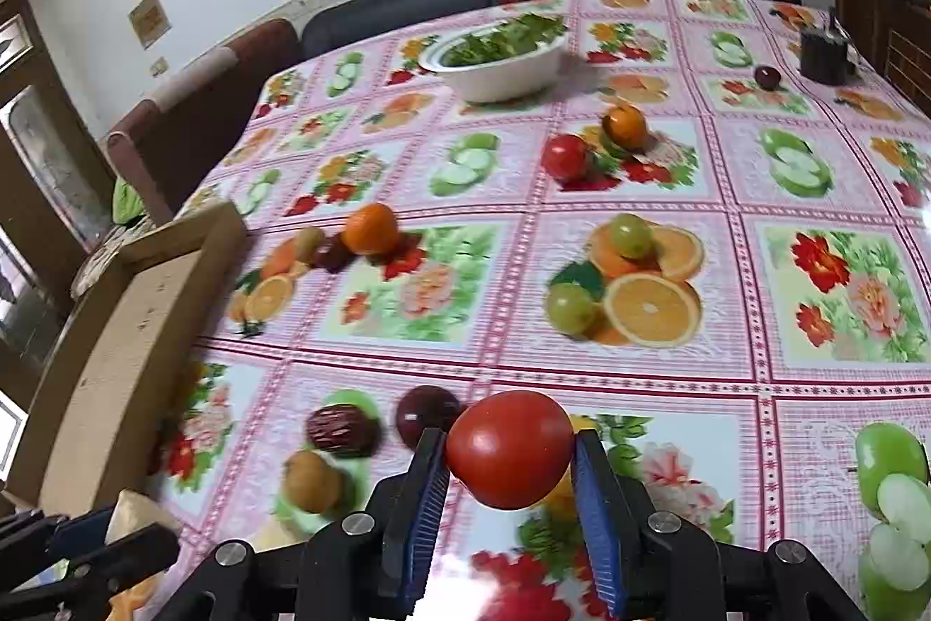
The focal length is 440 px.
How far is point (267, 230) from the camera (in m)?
0.335
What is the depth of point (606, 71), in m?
0.387
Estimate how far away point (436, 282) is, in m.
0.241
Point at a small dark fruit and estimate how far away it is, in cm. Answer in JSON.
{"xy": [769, 79], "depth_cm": 30.5}
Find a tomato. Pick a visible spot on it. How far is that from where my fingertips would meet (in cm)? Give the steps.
Where the fingertips would meet: at (511, 449), depth ~ 12.9 cm
Tomato: at (509, 447), depth ~ 10.3 cm
Ahead = object depth - fingertip depth = 10.3 - 12.9 = -2.6 cm
Right of the fingertips ~ -0.1 cm
Down from the fingertips ~ -0.8 cm
Distance = sqrt(ahead**2 + right**2 + down**2) = sqrt((-2.6)**2 + (-0.1)**2 + (-0.8)**2) = 2.7 cm
